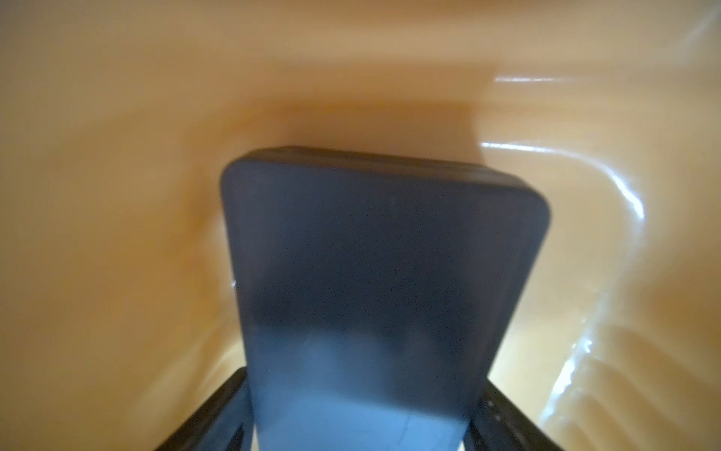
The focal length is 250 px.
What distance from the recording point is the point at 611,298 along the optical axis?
81 mm

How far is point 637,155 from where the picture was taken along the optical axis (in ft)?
0.21

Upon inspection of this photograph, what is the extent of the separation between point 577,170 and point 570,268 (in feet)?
0.10

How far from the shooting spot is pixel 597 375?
0.09 meters

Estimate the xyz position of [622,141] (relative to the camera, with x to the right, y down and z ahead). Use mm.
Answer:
(67, -22, 64)

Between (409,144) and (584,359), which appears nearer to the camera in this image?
(409,144)

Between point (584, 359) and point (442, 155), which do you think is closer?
point (442, 155)

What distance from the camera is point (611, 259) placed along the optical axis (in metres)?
0.08

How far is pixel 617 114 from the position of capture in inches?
2.42

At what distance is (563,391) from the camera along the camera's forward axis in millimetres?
98

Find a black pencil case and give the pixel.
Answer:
(374, 273)

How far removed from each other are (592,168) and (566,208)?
1.1cm

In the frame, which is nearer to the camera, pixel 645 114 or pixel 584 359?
pixel 645 114

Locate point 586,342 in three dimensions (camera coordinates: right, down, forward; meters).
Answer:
(0.081, 0.036, 0.089)

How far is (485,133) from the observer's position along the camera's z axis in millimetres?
67

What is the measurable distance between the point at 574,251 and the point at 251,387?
106mm

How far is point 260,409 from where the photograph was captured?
0.08 meters
